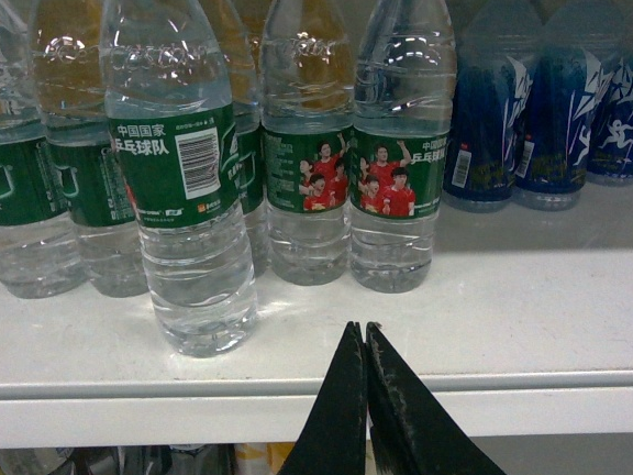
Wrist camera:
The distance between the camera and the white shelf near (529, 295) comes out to 0.32 metres.
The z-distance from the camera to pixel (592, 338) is 0.28 metres.
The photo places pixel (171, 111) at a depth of 0.19 metres.
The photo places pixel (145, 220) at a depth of 0.22 metres.
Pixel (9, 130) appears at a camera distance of 0.26 metres.
